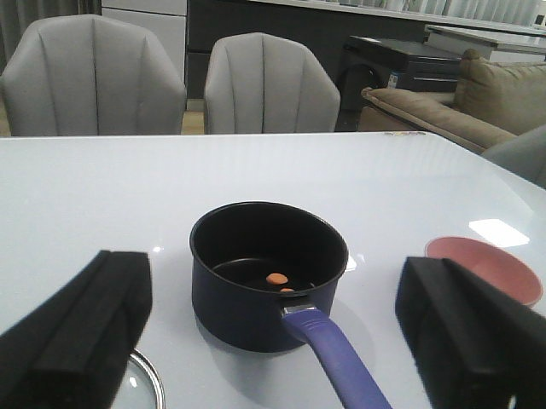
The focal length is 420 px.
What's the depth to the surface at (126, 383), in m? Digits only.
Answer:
0.374
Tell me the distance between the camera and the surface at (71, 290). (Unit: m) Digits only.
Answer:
0.090
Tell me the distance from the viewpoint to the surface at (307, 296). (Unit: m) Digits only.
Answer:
0.381
